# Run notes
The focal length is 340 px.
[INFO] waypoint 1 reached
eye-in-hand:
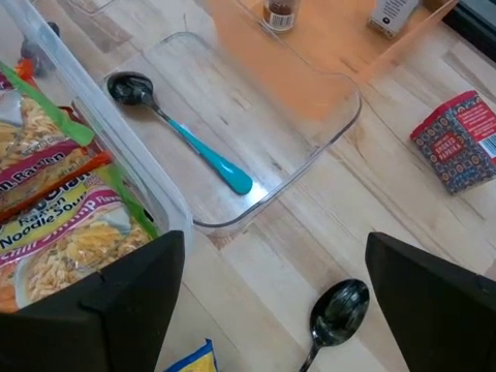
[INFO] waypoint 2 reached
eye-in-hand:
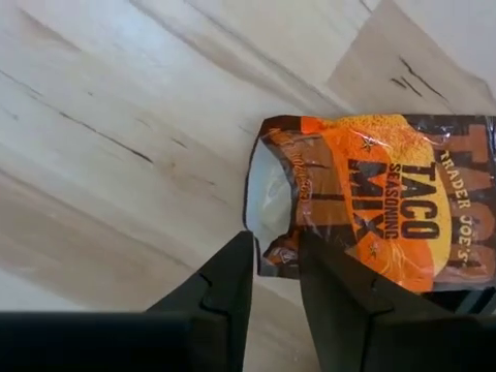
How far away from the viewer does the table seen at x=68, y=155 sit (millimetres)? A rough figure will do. 127 mm
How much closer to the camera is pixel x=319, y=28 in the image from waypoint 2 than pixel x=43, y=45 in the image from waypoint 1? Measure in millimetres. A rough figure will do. 78 mm
